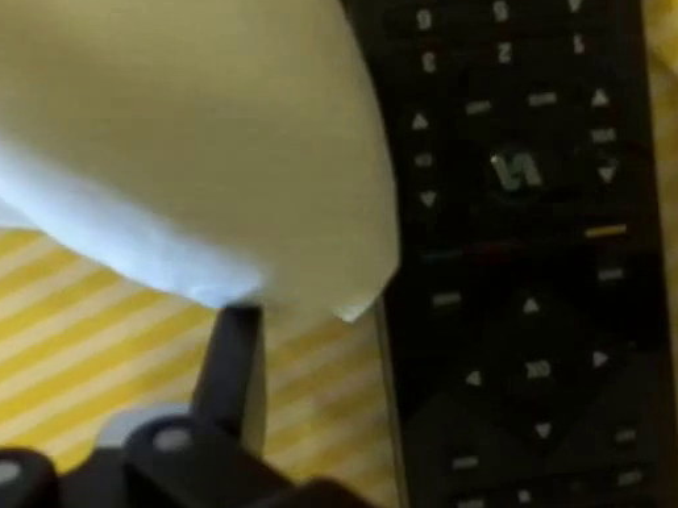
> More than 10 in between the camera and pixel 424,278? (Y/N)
N.
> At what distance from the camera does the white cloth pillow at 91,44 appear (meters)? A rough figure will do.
0.13 m or so.
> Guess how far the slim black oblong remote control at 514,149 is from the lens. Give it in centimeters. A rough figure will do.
17 cm or so.
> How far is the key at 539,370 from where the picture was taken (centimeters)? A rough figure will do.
It's 18 cm away.
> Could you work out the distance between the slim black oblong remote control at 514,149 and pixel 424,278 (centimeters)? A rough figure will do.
About 3 cm.
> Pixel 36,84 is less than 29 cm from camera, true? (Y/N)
Y.
